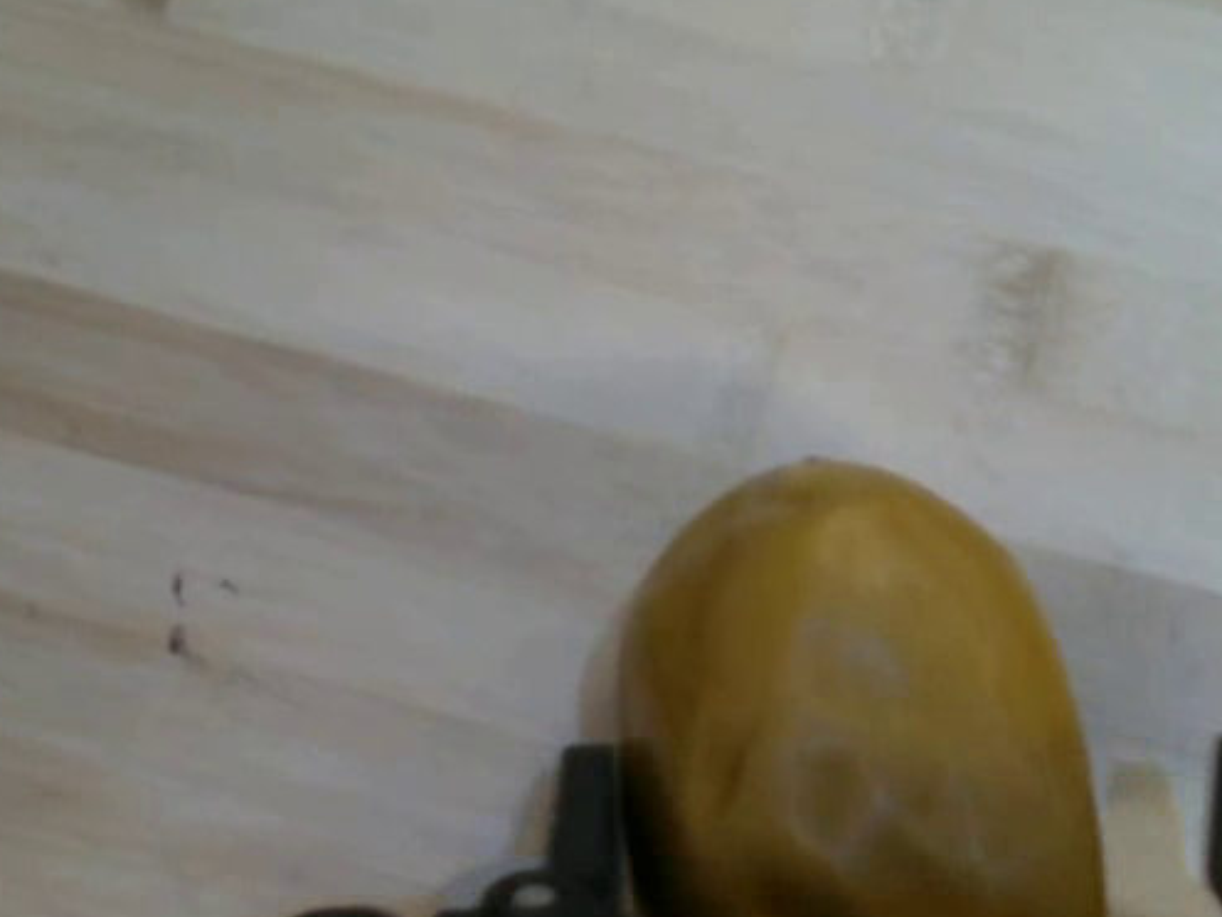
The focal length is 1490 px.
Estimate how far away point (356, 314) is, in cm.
23.6
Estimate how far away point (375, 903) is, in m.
0.21
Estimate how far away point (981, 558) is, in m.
0.18
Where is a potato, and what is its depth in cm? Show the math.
Pixel: (865, 822)
Endpoints: (627, 771), (1081, 730)
Apparent size = √((1081 - 627)² + (771 - 730)²) = 456 px
Real size ≈ 5.3 cm
Distance from the camera = focal length × real size / apparent size = 1490 × 5.3 / 456 = 17.3 cm
